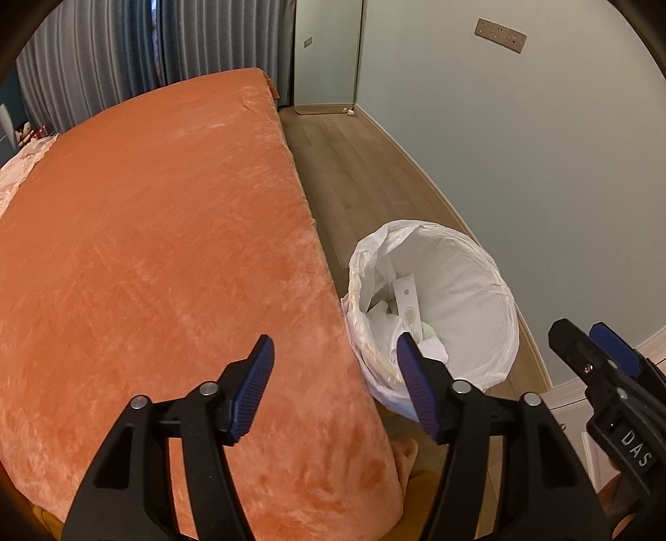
Which one's further back, the point at <438, 175> or the orange bed cover @ <158, 258>? Tell me briefly.
Answer: The point at <438, 175> is the more distant one.
For the point at <275, 421> and the point at <516, 290>, whose distance to the camera is larger? Tell me briefly.
Answer: It's the point at <516, 290>.
Is the point at <283, 388> in front of the point at <470, 232>, as seen from the camera? Answer yes or no.
Answer: yes
